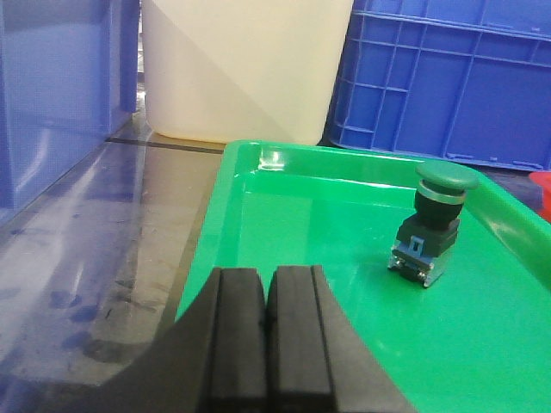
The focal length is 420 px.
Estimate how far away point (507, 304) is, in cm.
27.1
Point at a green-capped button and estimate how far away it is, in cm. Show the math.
Position in the image: (432, 222)
Edge pixels: (407, 278), (452, 163)
Apparent size = sqrt((452 - 407)^2 + (278 - 163)^2) = 123 px
Physical size: about 8.0 cm
Depth = focal length * physical size / apparent size = 420 * 8.0 / 123 = 27.3 cm
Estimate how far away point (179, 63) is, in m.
0.466
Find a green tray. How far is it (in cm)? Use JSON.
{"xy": [413, 335], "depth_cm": 23.3}
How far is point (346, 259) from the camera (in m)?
0.300
